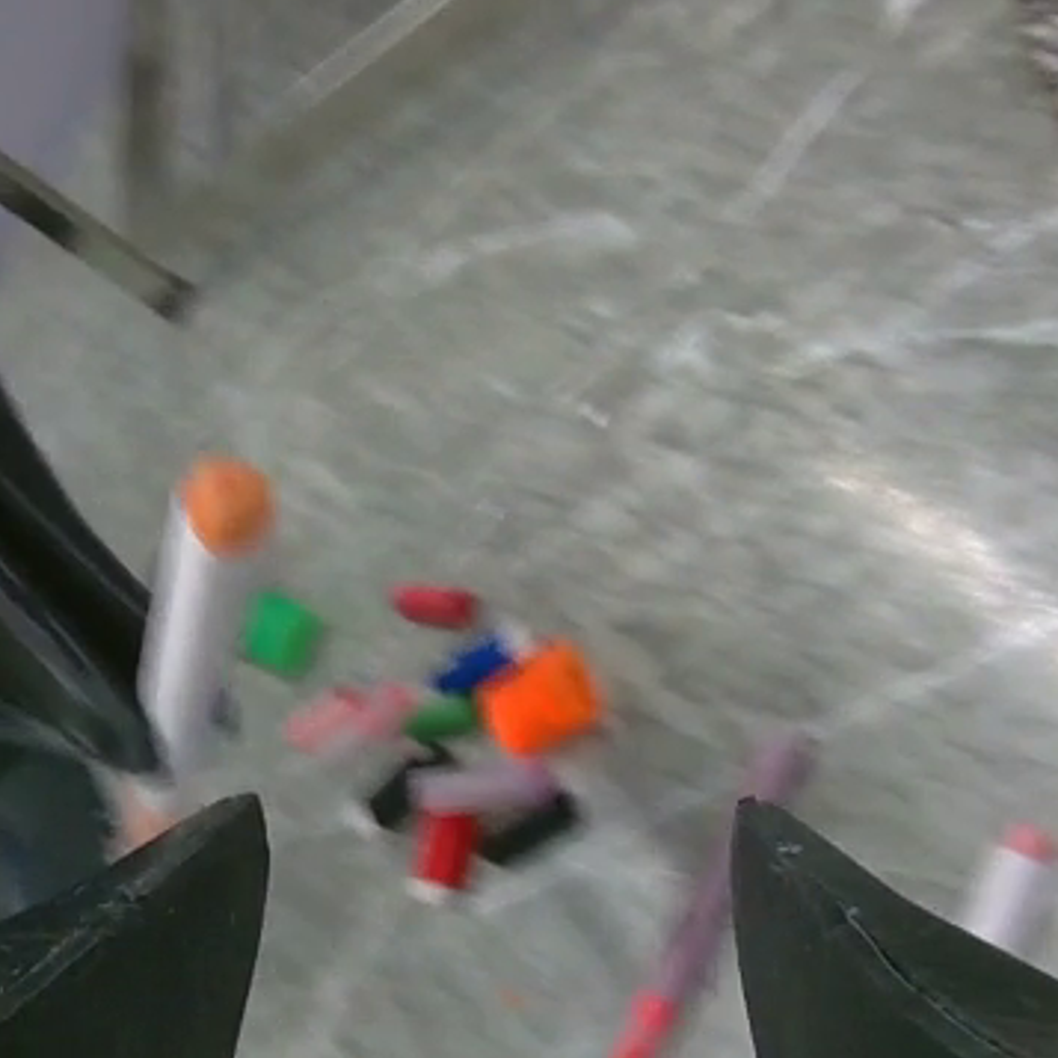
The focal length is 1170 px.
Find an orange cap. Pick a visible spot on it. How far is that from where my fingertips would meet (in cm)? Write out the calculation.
Where the fingertips would meet: at (492, 826), depth ≈ 14.9 cm
Orange cap: at (226, 496), depth ≈ 15.6 cm
Forward = object depth - fingertip depth = 15.6 - 14.9 = 0.7 cm
Right of the fingertips ≈ -3.6 cm
Down from the fingertips ≈ -4.3 cm
Distance = sqrt(forward^2 + right^2 + down^2) = sqrt(0.7^2 + (-3.6)^2 + (-4.3)^2) = 5.7 cm
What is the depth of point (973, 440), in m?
0.31
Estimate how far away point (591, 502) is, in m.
0.38
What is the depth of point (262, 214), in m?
0.56
